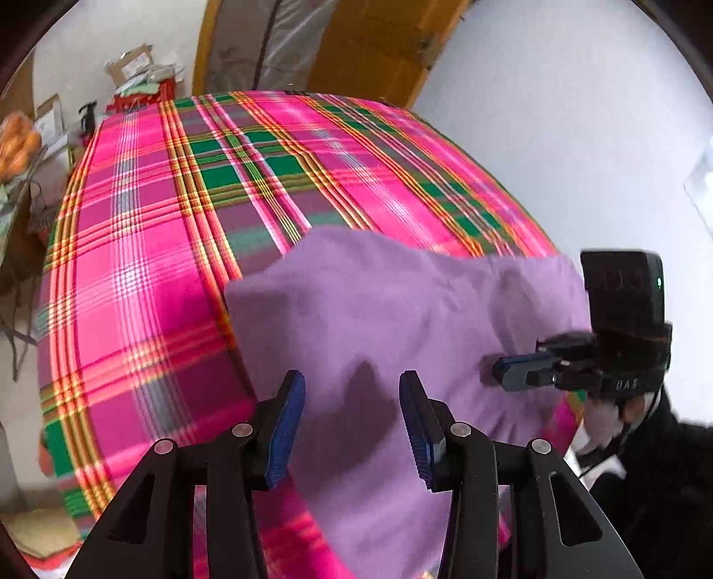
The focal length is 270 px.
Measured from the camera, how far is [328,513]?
119mm

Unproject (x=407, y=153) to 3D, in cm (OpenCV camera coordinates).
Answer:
(8.9, -25.7, 40.8)

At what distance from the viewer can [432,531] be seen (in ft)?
0.429

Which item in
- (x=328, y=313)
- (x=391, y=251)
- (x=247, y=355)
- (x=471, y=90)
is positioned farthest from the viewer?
(x=471, y=90)

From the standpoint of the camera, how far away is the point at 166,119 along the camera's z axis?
27.5cm

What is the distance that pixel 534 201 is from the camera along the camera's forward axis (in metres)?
0.872

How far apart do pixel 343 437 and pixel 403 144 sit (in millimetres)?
470

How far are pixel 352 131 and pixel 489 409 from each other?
437mm

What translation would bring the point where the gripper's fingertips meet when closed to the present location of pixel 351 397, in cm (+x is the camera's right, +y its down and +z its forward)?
(-0.2, 1.8, 2.3)

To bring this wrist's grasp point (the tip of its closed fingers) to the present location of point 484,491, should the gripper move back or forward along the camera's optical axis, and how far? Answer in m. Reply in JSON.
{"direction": "back", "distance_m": 0.081}

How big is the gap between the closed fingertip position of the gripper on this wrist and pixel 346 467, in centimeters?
5.4

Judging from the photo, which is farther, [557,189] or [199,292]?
[557,189]

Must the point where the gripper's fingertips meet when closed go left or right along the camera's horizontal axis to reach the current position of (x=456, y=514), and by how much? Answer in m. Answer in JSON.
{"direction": "right", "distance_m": 0.024}

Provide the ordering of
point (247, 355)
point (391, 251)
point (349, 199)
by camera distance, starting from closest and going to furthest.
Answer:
point (247, 355)
point (391, 251)
point (349, 199)

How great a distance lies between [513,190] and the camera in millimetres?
936

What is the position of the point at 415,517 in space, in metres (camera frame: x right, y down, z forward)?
(0.038, 0.133, 0.133)

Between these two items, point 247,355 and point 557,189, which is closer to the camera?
point 247,355

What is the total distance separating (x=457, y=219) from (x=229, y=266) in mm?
288

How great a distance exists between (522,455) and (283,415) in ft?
0.262

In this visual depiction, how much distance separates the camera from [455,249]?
0.297m

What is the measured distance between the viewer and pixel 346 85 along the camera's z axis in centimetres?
117.7

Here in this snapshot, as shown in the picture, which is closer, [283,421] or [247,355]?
[283,421]

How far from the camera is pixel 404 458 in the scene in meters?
0.144

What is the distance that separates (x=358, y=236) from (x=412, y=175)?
8.68 inches

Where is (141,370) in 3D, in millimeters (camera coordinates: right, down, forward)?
(-134, 41, 132)

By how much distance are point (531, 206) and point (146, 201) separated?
1189mm

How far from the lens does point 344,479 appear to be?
0.425 ft
